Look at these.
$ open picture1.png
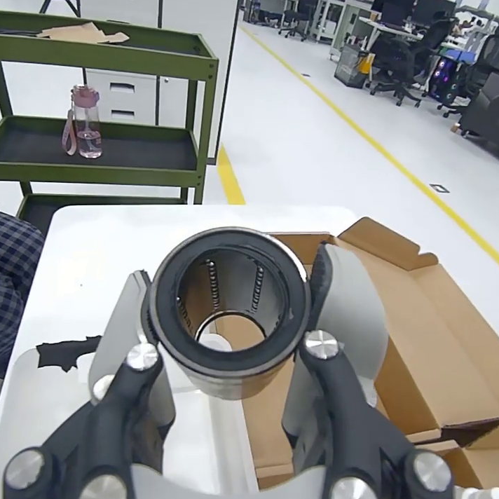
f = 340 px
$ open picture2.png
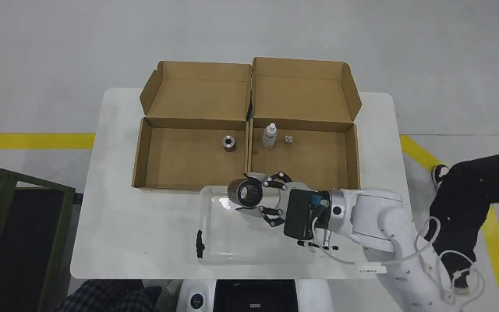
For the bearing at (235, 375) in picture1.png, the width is 2 inches.
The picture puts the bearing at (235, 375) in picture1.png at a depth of 4 inches.
